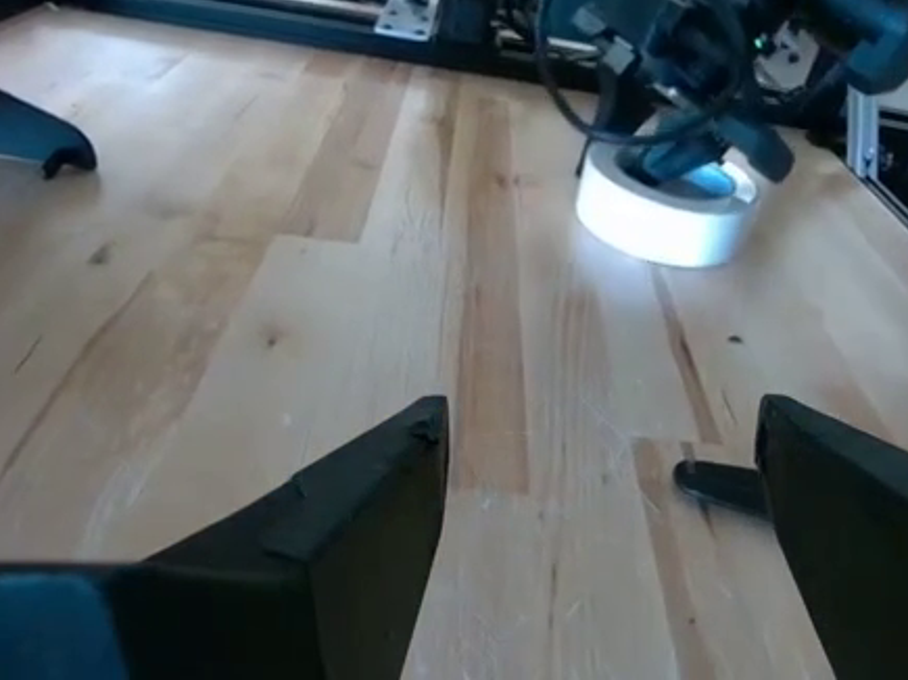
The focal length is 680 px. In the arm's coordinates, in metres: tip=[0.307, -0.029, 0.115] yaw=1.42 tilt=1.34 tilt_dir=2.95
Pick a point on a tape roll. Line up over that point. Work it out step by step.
Tape roll: at (662, 211)
Going straight down, the gripper lands: below the image
Gap right in the image ≈ 0.072 m
Gap up in the image ≈ 0.286 m
Image right, in the arm's axes = (cos(yaw), sin(yaw)) = (cos(1.42), sin(1.42)) = (0.150, 0.989)
Image up, in the arm's axes = (-sin(yaw), cos(yaw)) = (-0.989, 0.150)
Move = gap right × image right + gap up × image up = 0.072 × (0.150, 0.989) + 0.286 × (-0.989, 0.150) = (-0.272, 0.114) m
Goal = tip + move = (0.307, -0.029) + (-0.272, 0.114) = (0.035, 0.085) m
Distance to move = √((-0.272)² + 0.114²) = 0.295 m
Lined up before the move (within 0.02 m)? 0.295 ≥ 0.02, so no
